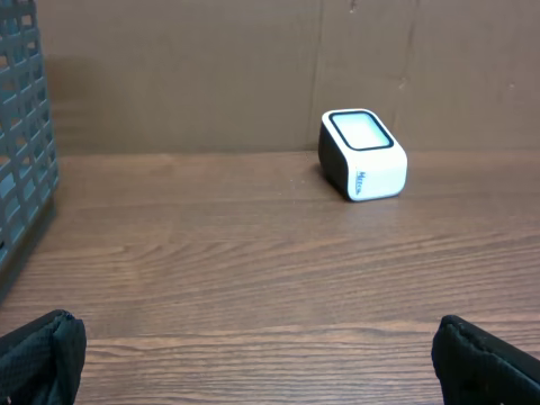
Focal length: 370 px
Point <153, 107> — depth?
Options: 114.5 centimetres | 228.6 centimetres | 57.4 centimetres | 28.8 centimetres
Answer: 57.4 centimetres
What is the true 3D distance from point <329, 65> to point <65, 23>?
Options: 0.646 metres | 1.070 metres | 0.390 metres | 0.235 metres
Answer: 0.390 metres
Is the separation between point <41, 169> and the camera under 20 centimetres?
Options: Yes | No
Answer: No
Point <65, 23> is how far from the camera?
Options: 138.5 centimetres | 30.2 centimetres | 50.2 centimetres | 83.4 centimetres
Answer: 50.2 centimetres
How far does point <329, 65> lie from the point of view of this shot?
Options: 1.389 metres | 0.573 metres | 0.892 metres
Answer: 0.573 metres
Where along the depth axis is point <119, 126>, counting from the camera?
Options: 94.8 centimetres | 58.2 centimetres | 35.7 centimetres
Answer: 58.2 centimetres
